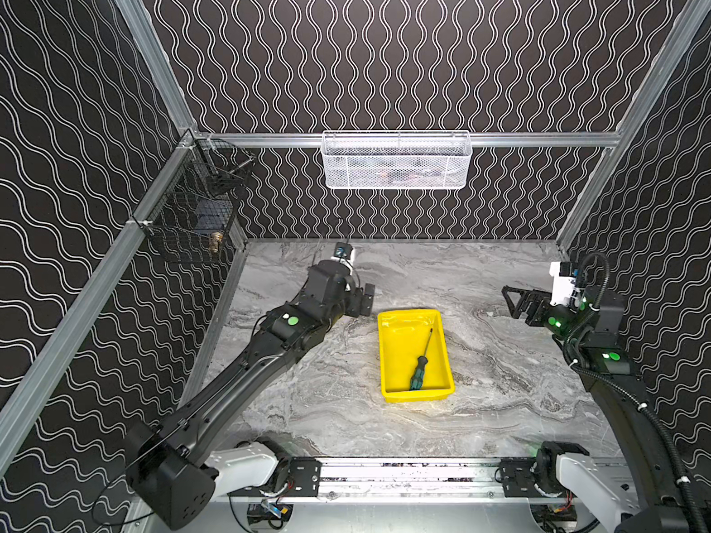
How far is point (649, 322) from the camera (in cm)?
84.8
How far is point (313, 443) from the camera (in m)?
0.810
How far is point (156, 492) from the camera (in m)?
0.392
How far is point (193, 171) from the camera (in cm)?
99.0
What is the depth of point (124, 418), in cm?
71.3
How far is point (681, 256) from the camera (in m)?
0.751
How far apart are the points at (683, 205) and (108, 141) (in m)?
1.213
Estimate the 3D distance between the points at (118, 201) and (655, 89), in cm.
125.8
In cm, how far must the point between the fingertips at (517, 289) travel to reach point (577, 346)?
21.3
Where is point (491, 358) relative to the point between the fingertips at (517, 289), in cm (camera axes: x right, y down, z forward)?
-0.5, 20.1, 17.1
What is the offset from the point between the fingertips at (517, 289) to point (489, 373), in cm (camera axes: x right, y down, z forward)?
-1.9, 23.5, 14.2
